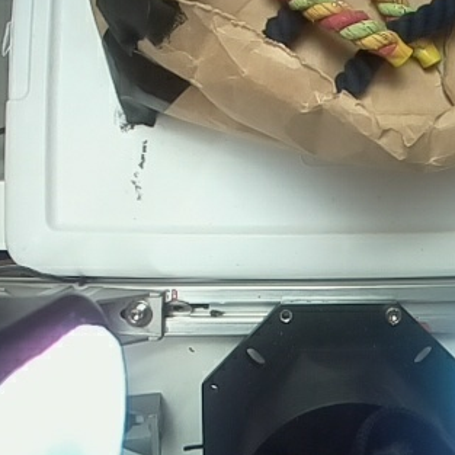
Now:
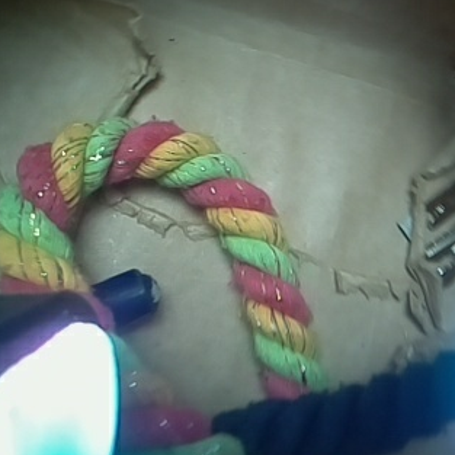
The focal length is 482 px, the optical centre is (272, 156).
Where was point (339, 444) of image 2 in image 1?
[426, 26]
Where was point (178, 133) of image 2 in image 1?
out of view
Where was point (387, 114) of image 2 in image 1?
out of view
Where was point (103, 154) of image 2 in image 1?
out of view
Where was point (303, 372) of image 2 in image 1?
[404, 12]
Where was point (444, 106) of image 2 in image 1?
out of view
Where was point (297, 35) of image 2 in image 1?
out of view
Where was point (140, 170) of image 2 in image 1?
out of view
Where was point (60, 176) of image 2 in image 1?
out of view
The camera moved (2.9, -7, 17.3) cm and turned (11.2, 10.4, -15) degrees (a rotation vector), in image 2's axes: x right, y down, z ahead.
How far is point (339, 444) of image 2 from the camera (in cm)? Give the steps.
Same point in image 1: (426, 26)
Lens distortion: too large to triangulate
Depth by eye ~ 11.2 cm
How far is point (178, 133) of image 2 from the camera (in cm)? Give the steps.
Same point in image 1: out of view, so can't triangulate
Depth by eye ~ 13.3 cm
